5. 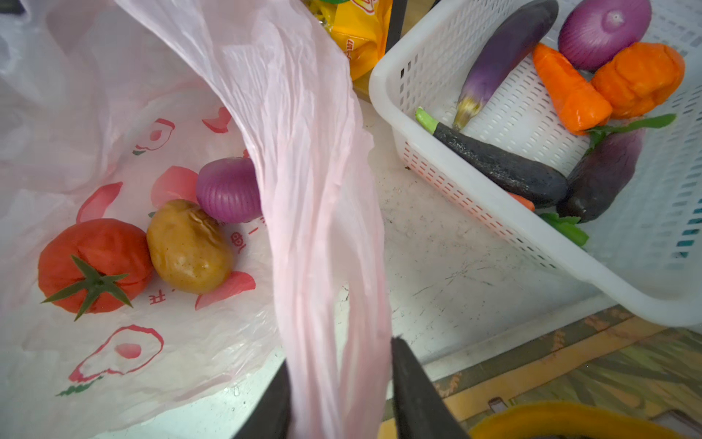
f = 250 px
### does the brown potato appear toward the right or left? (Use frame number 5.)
left

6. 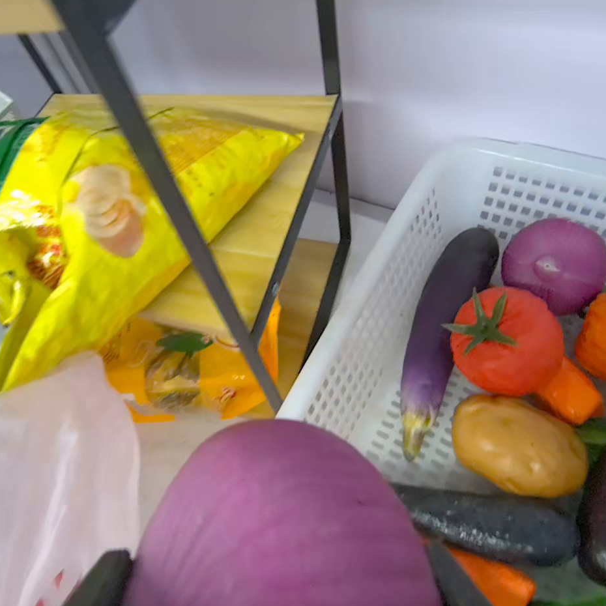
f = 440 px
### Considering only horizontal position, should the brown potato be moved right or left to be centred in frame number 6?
left

